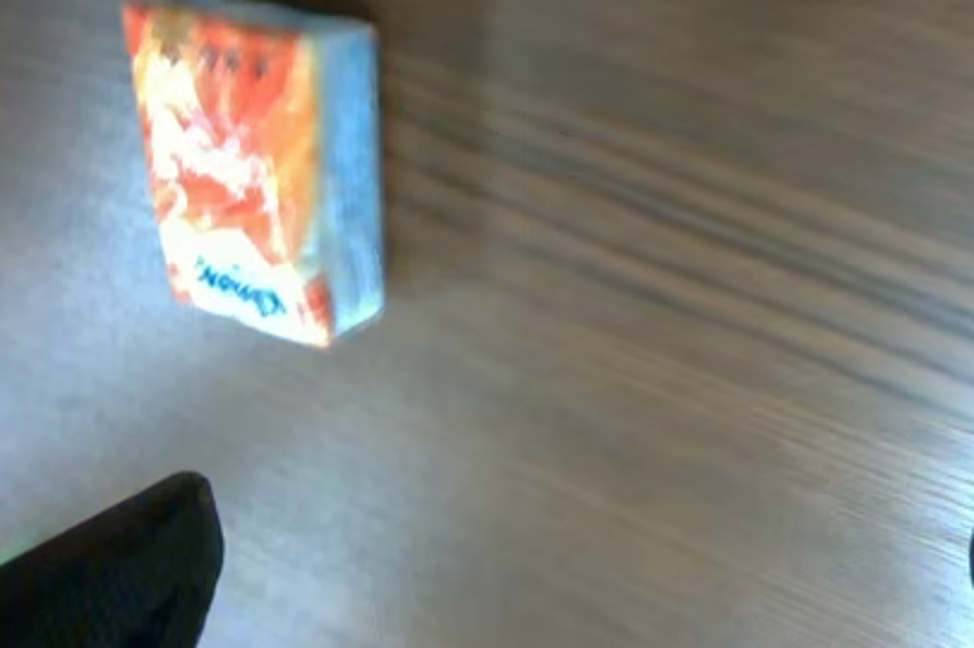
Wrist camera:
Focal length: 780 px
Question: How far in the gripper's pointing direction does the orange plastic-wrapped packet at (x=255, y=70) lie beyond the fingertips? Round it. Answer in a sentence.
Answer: The approach depth from the fingertips to the orange plastic-wrapped packet at (x=255, y=70) is about 9cm.

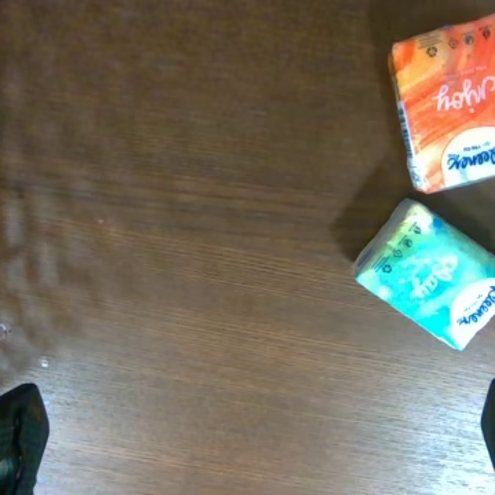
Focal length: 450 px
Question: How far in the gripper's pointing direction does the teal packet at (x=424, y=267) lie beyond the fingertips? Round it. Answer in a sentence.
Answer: The approach depth from the fingertips to the teal packet at (x=424, y=267) is about 14cm.

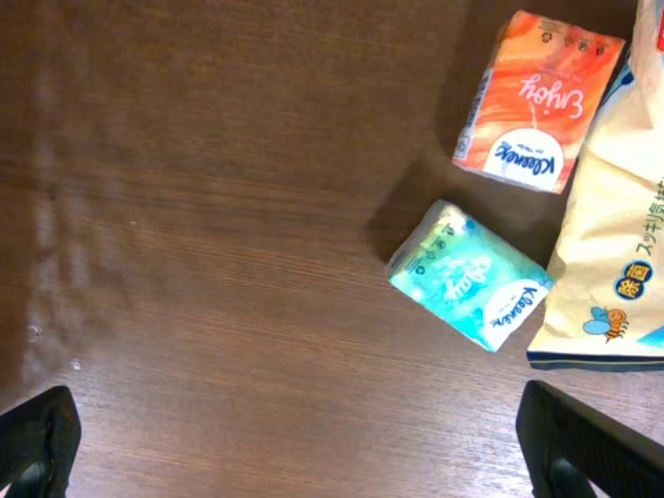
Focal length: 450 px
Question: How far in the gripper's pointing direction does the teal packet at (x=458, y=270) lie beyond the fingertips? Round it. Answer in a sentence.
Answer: The approach depth from the fingertips to the teal packet at (x=458, y=270) is about 14cm.

